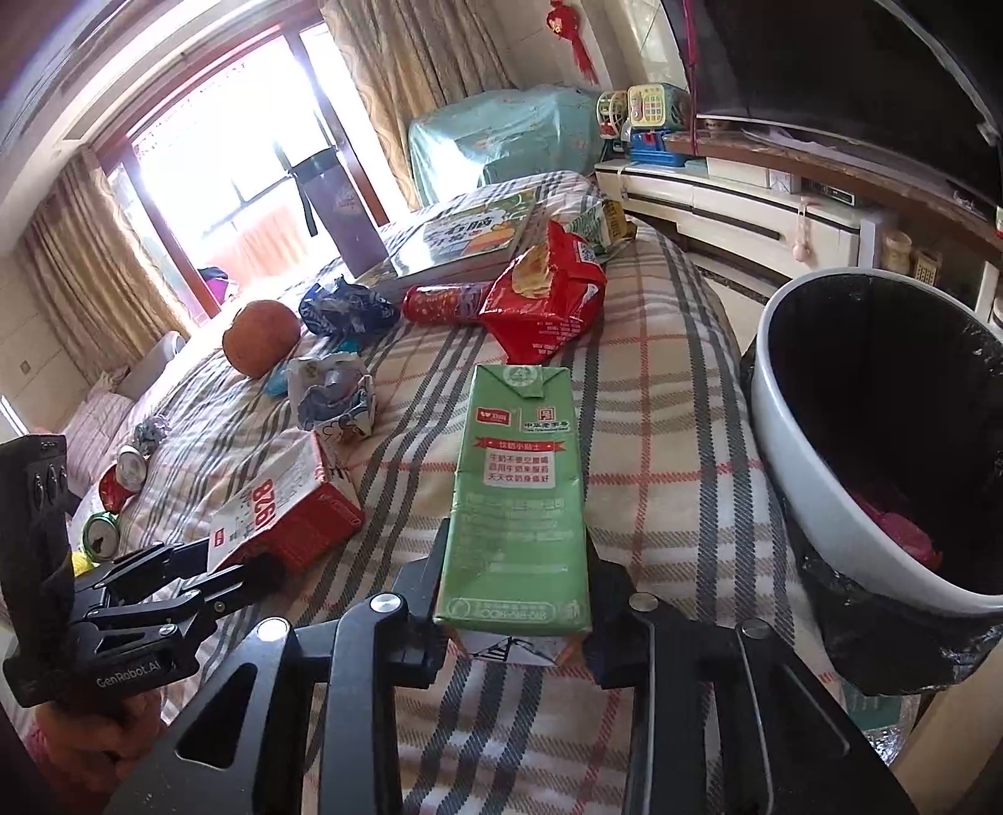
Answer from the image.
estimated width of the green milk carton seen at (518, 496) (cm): 3.1
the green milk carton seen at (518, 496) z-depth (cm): 9.3
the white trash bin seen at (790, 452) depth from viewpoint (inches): 4.1
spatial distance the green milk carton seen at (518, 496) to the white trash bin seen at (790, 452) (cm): 9.3
